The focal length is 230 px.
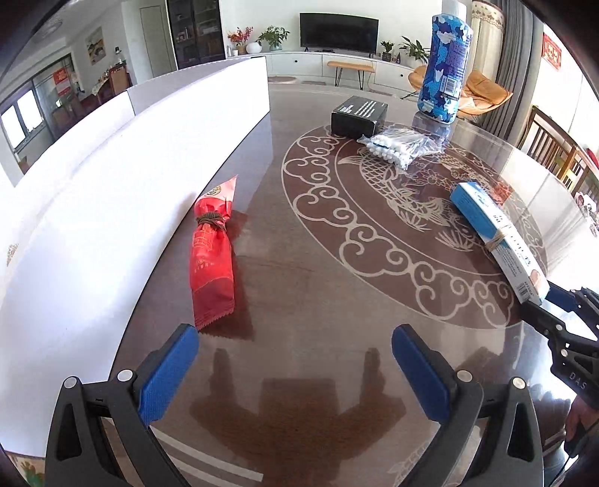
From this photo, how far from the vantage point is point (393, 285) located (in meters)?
0.149

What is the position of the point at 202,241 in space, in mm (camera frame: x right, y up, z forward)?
(-58, 12, 139)

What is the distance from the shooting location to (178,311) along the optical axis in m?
0.142

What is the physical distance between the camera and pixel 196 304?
12.7cm

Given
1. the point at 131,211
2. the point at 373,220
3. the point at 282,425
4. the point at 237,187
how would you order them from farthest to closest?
the point at 237,187 > the point at 373,220 > the point at 131,211 > the point at 282,425

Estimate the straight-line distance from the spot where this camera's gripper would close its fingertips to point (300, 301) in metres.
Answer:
0.018

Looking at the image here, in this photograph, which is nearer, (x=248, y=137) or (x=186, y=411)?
(x=186, y=411)

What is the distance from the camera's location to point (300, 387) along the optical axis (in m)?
0.116

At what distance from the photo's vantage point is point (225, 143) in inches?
8.96

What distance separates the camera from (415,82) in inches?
49.32

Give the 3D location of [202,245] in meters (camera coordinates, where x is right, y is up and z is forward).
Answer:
(-0.057, 0.009, 0.136)

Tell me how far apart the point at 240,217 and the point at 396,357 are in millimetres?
155

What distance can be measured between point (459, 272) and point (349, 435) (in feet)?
0.482

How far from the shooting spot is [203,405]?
0.109m

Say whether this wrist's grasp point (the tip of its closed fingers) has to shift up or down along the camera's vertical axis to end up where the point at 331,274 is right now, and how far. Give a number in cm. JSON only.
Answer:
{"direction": "up", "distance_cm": 2.5}

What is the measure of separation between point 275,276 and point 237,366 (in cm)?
6.5

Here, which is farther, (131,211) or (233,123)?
(233,123)

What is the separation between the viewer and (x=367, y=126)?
0.237 m

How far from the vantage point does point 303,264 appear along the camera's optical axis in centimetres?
16.1

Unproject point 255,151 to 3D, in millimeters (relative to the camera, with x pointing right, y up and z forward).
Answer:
(-45, 127, 248)

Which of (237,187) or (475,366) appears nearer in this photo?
(475,366)

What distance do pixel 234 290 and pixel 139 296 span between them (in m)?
0.078

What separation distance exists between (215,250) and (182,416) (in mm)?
107

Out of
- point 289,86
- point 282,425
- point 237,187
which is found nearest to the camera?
point 282,425

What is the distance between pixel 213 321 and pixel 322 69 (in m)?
2.892

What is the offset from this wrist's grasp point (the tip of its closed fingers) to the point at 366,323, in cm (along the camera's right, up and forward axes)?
(4.6, -0.5, 0.5)

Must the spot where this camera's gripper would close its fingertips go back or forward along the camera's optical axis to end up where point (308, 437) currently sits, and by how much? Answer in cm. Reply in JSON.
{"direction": "back", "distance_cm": 3.1}
